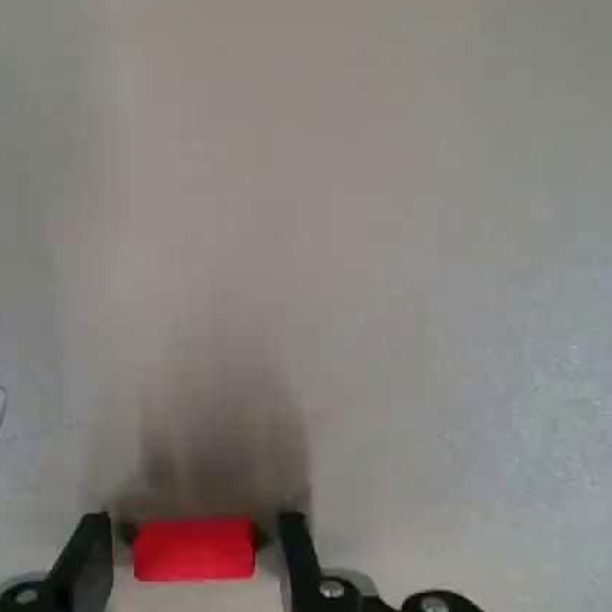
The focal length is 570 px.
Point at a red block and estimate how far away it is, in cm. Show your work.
Position in the image: (209, 548)
Opposite edges: (133, 550), (254, 550)
Size in pixels = 254 - 133 = 121 px
True size ~ 3.2 cm
Depth = focal length * true size / size in pixels = 570 * 3.2 / 121 = 15.1 cm
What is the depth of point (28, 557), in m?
0.159
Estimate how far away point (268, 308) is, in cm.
14.6
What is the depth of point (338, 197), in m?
0.141
